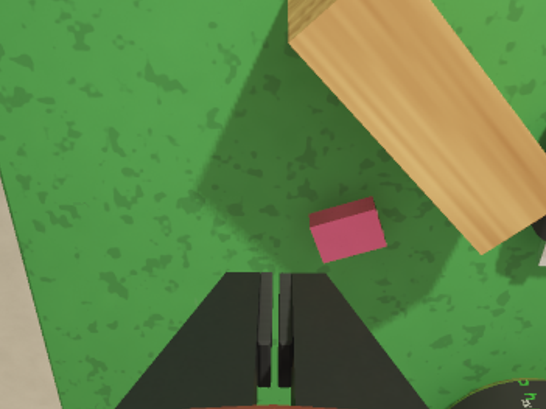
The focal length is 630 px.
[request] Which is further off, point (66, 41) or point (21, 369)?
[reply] point (21, 369)
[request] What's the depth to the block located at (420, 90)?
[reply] 16.8 centimetres
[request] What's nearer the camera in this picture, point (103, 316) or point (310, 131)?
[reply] point (310, 131)
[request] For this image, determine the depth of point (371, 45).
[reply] 16.2 centimetres
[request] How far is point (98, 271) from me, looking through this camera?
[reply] 26.8 centimetres
